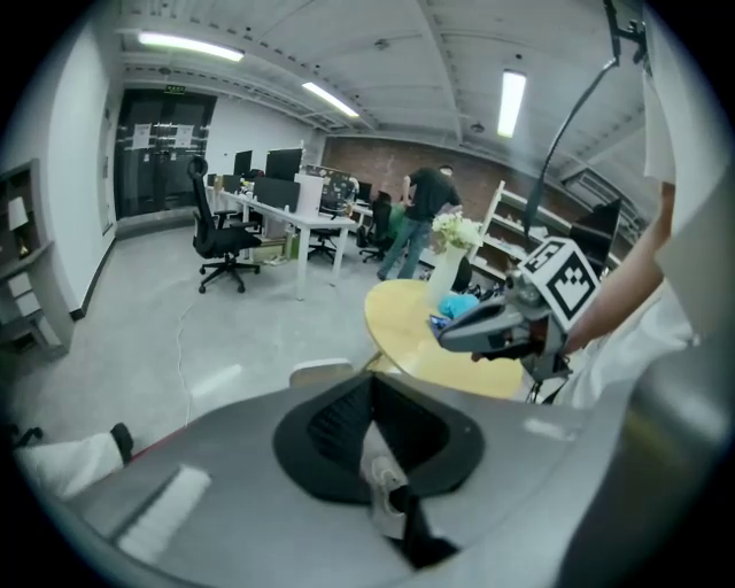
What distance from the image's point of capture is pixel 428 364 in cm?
38.3

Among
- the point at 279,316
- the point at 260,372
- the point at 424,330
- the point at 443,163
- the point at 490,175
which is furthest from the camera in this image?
the point at 443,163

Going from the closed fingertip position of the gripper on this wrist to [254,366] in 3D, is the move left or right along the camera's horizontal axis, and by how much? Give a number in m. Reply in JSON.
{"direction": "left", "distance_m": 0.703}

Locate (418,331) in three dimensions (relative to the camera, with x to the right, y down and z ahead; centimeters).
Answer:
(14.8, 13.5, 49.0)

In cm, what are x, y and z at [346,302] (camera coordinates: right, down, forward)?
(-22.7, 17.4, 176.0)

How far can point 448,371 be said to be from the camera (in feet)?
1.23

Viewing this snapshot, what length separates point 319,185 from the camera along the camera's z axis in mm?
1171

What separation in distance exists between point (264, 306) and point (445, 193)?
2297 millimetres

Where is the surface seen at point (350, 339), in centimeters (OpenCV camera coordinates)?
(-14.0, 42.8, 133.9)

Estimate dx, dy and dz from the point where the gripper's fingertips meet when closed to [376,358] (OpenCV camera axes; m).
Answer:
(0.033, 0.338, 0.771)

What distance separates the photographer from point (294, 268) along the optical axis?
2.08 metres

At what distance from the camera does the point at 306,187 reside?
1171mm

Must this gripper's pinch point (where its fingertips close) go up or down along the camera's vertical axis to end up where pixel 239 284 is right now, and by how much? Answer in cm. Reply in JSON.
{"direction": "up", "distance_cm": 6.6}

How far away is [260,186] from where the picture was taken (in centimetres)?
139.4

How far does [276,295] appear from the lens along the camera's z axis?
1.53m

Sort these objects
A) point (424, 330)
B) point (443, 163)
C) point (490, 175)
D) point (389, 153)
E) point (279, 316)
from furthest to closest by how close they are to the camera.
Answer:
point (389, 153) → point (443, 163) → point (490, 175) → point (279, 316) → point (424, 330)

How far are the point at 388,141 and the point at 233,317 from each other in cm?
458.1

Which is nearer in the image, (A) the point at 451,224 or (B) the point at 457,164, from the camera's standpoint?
(A) the point at 451,224

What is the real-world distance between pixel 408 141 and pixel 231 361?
15.607ft

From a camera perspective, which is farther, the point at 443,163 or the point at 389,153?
the point at 389,153

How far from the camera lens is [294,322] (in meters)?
1.32

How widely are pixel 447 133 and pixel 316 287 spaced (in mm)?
3920

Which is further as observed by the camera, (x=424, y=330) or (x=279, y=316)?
(x=279, y=316)

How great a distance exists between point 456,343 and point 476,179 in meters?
3.98

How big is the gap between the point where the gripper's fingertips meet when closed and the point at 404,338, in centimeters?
36.1

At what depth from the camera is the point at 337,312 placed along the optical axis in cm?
158.0

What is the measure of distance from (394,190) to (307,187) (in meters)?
3.07
